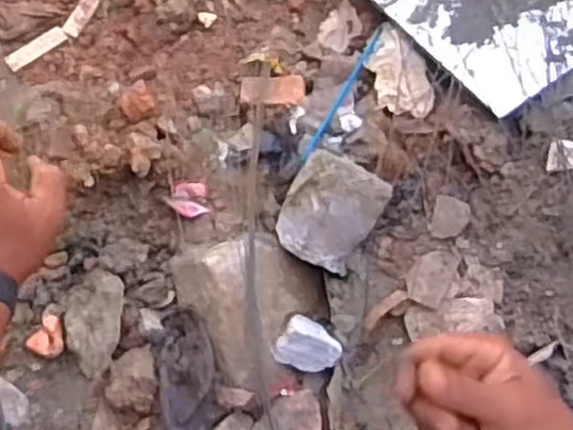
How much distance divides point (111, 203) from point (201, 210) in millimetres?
115

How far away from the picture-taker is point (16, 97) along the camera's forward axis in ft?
3.386

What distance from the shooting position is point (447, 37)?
999 mm

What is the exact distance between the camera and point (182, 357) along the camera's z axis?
952 millimetres

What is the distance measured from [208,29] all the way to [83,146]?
0.867 feet

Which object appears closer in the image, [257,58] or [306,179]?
[306,179]

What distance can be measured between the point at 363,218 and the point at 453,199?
13.0cm

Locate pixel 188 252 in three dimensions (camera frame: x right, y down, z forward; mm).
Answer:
(-123, 48, 964)

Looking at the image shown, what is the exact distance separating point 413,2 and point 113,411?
2.169 ft

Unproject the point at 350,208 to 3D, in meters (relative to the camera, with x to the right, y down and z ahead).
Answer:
(0.077, -0.008, 0.928)

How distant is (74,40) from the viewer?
105.8 cm

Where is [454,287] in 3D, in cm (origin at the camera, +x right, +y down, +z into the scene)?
(20.7, 9.0, 94.6)

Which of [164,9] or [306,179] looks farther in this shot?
[164,9]

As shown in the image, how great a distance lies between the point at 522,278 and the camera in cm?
93.0

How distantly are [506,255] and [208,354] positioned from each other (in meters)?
0.383

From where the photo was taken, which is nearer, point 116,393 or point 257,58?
point 116,393

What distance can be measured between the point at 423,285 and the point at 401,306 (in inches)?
1.46

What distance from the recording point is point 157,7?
1067 millimetres

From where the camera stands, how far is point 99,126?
0.977m

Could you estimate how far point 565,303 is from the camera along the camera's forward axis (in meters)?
0.910

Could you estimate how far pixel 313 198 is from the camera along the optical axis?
3.080ft
